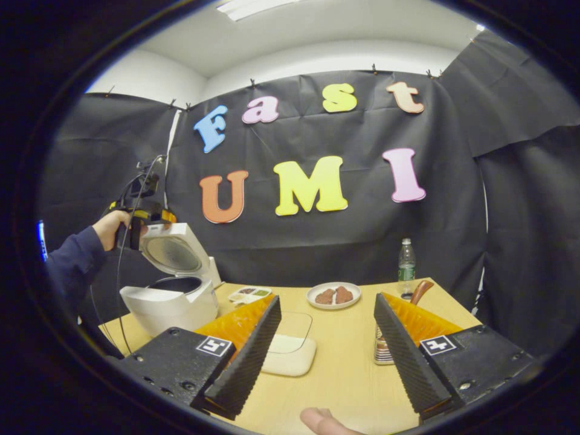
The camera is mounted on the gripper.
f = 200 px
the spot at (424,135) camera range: 75 cm
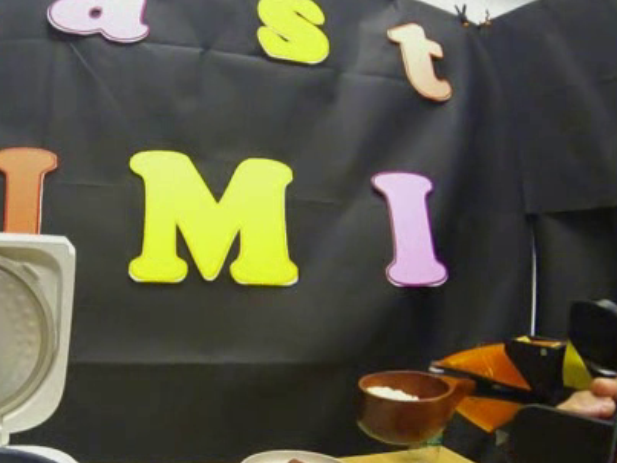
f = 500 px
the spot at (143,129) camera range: 89 cm
